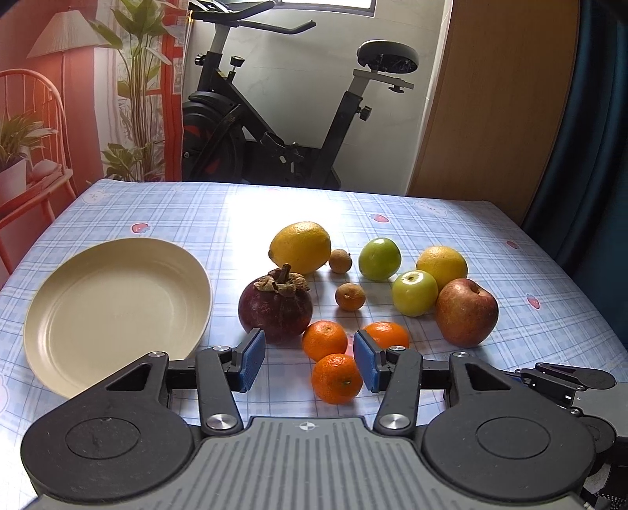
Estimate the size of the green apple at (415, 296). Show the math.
Actual size ≈ 4.0 cm
Edge pixels: (411, 270), (418, 315)
Apparent size = √((418 − 411)² + (315 − 270)²) = 46 px
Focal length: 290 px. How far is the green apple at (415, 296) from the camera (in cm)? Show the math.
Depth = focal length × actual size ÷ apparent size = 290 × 4.0 ÷ 46 = 25.2 cm
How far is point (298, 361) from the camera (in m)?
0.21
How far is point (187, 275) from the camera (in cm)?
24.6
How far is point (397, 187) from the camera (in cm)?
104.1
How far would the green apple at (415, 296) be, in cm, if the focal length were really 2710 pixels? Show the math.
Depth = focal length × actual size ÷ apparent size = 2710 × 4.0 ÷ 46 = 235.7 cm
